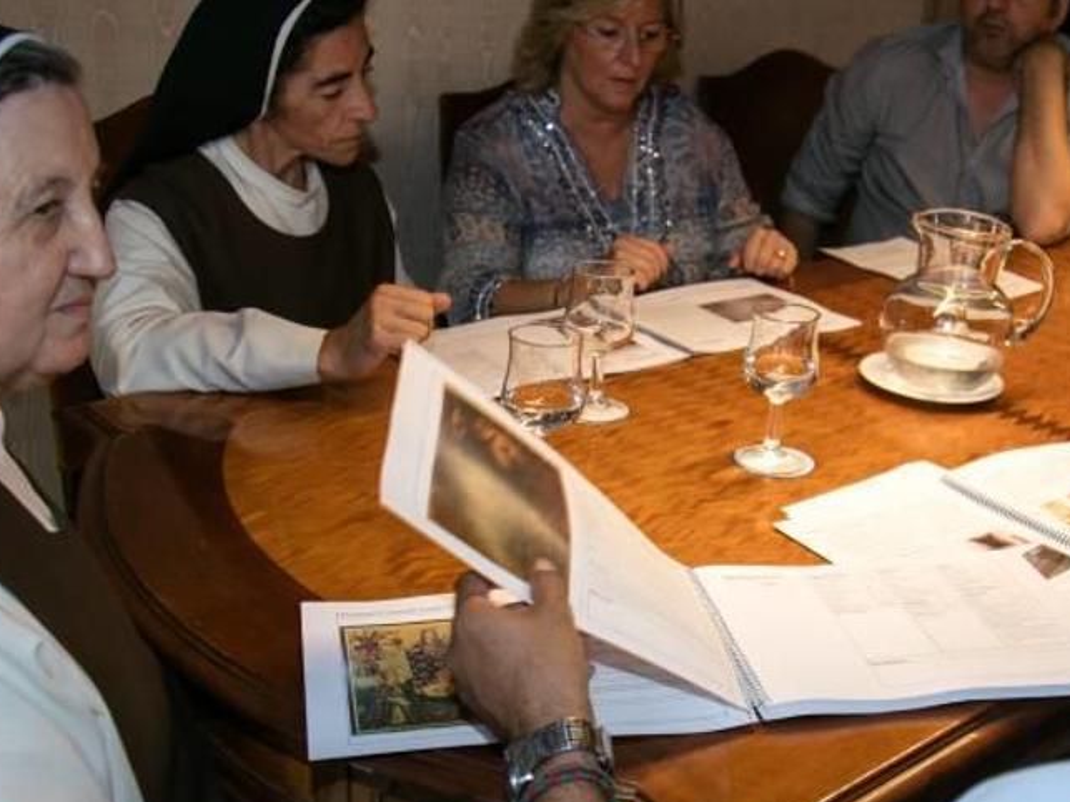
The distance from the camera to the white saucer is 1486 mm.
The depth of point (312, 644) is 1010 mm.
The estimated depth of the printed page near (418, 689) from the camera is 986 mm.
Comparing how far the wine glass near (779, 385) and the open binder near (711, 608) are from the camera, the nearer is the open binder.
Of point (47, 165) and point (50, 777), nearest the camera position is point (50, 777).
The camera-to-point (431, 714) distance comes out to 970 mm.
